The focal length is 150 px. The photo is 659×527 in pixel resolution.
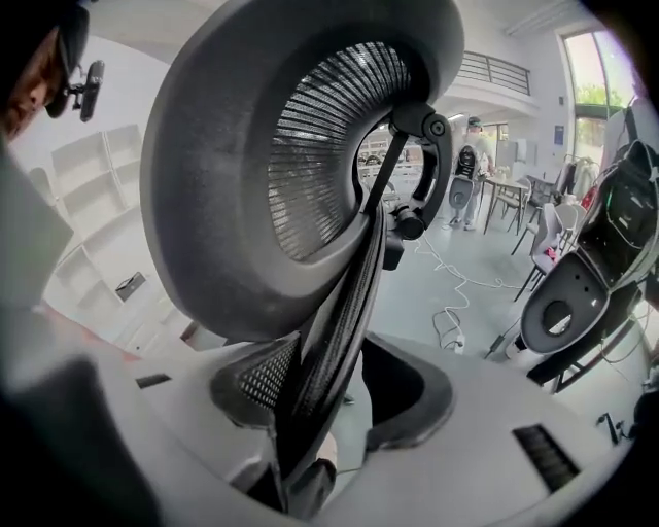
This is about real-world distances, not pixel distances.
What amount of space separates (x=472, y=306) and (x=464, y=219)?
1499mm

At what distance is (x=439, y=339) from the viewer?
2.781 feet

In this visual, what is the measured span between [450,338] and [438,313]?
0.211 meters

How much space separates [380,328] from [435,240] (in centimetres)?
142.4

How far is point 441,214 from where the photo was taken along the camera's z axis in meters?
2.348

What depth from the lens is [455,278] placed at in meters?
1.214

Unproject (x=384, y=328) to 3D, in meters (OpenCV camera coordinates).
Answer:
(0.383, 0.501, 1.008)

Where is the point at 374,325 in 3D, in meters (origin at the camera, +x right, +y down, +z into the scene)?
(0.316, 0.488, 1.041)

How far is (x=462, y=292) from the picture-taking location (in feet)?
3.529

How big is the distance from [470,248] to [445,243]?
31.6 cm

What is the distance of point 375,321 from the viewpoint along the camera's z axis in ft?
3.508

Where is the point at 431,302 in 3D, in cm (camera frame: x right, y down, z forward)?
(81.1, 35.3, 108.8)

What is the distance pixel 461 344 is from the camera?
2.518ft

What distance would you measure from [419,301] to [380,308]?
1.080 ft

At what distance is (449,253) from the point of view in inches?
59.27

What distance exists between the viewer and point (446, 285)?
1177 mm

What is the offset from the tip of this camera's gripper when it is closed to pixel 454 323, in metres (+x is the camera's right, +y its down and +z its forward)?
(0.905, 0.423, 0.791)

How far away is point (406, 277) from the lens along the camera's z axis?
135.8 centimetres

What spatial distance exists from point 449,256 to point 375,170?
2.981 meters
